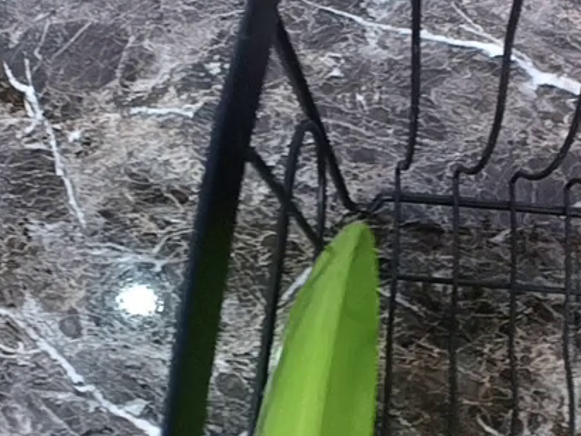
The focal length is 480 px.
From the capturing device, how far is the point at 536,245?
21.4 cm

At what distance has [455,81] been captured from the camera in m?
0.25

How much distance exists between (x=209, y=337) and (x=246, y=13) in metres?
0.06

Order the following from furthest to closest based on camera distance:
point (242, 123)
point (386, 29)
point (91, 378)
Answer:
point (386, 29)
point (91, 378)
point (242, 123)

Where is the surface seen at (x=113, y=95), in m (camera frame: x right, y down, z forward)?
(-0.109, -0.078, 0.282)

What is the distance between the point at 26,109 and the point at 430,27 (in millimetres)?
266

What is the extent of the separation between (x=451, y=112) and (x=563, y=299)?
110 millimetres

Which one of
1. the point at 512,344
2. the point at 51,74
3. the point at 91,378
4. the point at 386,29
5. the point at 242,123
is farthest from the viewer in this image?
the point at 51,74

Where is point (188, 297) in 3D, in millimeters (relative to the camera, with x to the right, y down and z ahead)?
(-16, 12, 73)

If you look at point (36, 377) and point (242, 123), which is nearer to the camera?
point (242, 123)

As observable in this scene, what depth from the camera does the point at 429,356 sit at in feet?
0.68

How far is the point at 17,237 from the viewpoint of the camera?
0.27 m

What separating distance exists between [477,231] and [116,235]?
0.19 m

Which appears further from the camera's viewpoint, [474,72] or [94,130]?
[94,130]

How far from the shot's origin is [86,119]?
28.1cm

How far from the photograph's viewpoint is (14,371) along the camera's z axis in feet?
0.79

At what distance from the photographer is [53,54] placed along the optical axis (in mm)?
306

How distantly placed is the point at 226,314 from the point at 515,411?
0.14 metres

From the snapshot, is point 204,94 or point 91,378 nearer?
point 91,378

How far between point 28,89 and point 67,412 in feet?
0.72

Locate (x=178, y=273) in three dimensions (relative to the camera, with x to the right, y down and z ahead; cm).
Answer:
(-5.7, 2.8, 24.0)

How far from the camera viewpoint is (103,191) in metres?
0.26

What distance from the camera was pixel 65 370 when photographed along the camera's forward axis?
234 millimetres
